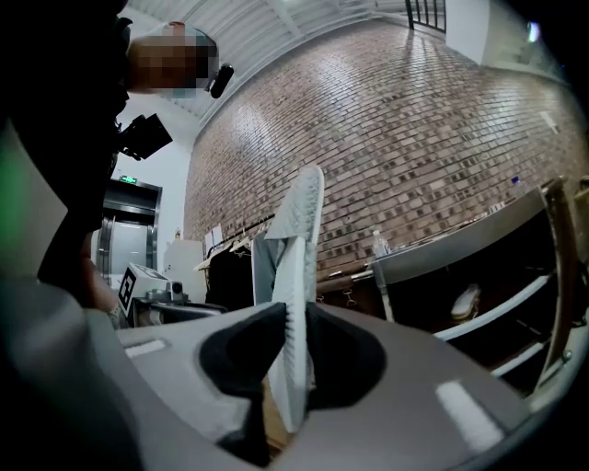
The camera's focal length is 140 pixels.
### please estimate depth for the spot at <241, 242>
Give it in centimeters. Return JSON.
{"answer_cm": 92.5}

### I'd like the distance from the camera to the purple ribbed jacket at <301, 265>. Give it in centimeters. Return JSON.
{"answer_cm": null}

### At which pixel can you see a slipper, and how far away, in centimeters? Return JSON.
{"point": [297, 275], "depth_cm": 10.6}

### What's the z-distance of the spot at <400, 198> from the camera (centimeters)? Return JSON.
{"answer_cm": 72.2}

